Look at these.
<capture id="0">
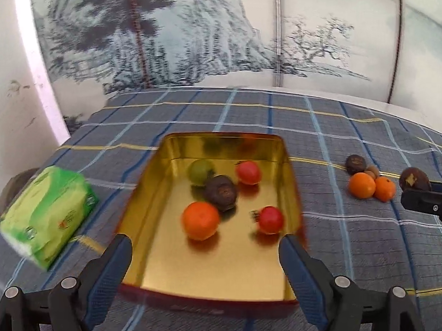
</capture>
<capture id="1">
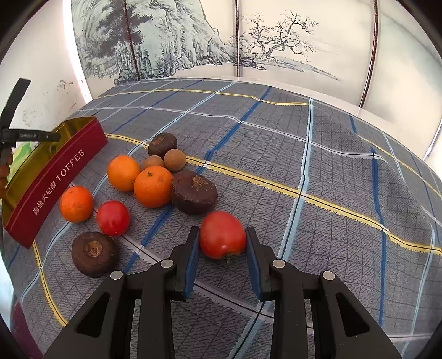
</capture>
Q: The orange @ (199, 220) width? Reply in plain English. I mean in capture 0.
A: About 4.1cm, judging by the image.
